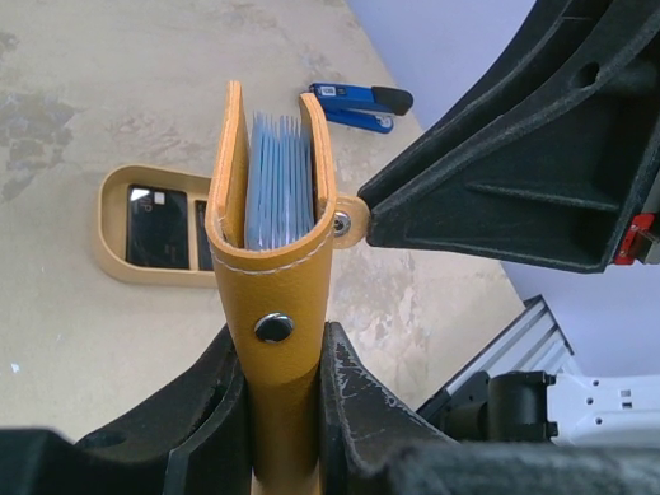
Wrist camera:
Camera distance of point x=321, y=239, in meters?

I'd say 0.092 m.

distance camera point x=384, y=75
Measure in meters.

0.823 m or so.

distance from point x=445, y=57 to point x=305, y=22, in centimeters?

It's about 20.7 cm.

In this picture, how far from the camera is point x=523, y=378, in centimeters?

It's roughly 52.7 cm from the lens.

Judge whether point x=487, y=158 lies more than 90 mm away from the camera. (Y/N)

Y.

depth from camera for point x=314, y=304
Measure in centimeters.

Maybe 9.9 cm.

